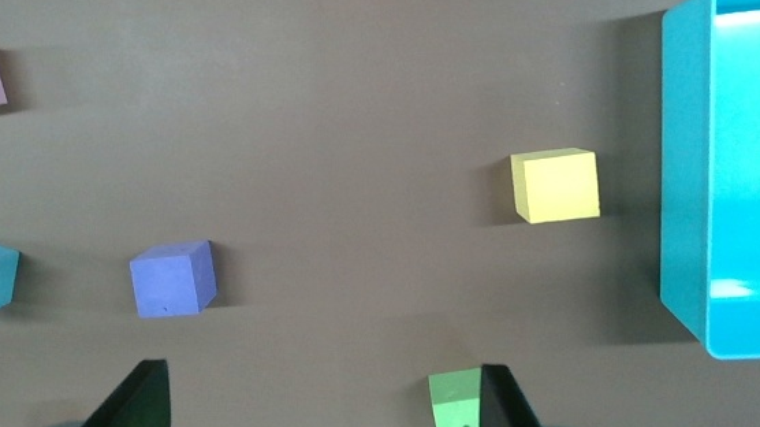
Relative to the claw's center line in the wrist camera, how far up or down is the green block? down by 20.4 cm
Do we move right or left to line up with the green block? right
What forward distance along the approach axis separates the fingertips from the green block? 33.2 cm
